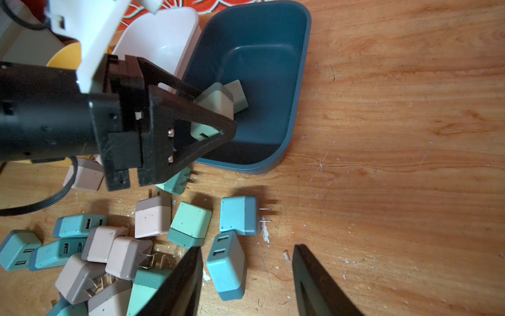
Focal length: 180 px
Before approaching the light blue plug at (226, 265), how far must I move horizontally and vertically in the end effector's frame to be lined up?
left 2.0 centimeters / down 7.6 centimeters
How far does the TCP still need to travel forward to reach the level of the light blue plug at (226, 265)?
approximately 4.4 centimeters
